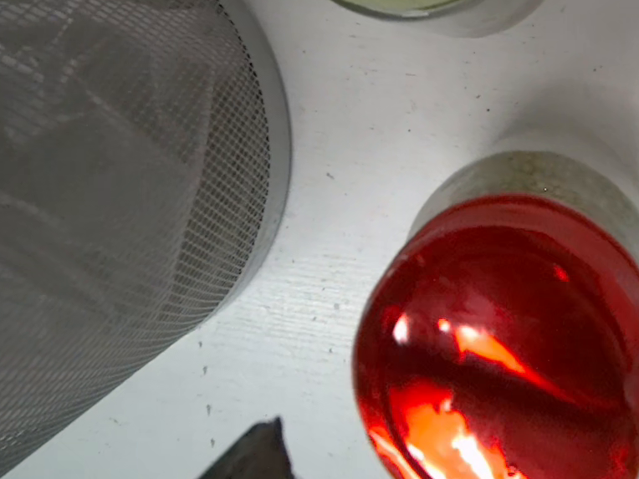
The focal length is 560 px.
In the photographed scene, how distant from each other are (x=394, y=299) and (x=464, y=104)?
14.0cm

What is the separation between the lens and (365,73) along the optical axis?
246 mm

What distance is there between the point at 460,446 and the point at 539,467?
0.015m

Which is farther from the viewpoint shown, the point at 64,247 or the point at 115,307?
the point at 115,307

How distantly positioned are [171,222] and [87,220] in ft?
0.102

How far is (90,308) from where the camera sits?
203 mm

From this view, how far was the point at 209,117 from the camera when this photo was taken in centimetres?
22.3

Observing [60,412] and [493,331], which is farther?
[60,412]

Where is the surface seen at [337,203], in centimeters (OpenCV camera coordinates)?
(0.9, -1.5, 26.6)

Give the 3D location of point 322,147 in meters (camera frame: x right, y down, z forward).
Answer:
(0.002, -0.038, 0.263)

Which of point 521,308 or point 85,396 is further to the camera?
point 85,396

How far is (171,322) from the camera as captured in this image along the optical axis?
0.818 ft

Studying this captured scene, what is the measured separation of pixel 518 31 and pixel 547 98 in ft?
0.094

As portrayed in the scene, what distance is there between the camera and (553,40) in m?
0.207

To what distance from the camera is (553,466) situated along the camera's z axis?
4.08 inches

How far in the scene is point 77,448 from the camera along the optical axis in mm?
359

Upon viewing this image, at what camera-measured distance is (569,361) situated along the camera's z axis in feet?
0.322
